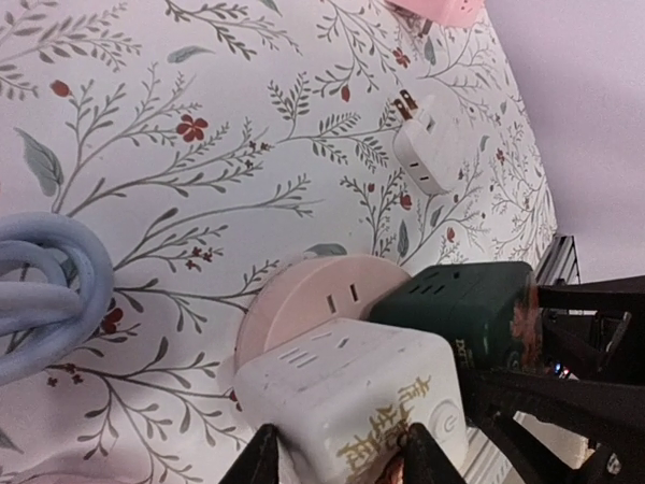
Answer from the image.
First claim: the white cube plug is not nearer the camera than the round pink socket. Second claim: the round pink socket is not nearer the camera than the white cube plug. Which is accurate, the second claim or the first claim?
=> The second claim.
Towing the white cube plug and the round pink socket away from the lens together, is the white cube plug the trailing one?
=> Yes.
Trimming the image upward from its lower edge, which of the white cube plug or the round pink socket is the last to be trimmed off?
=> The round pink socket.
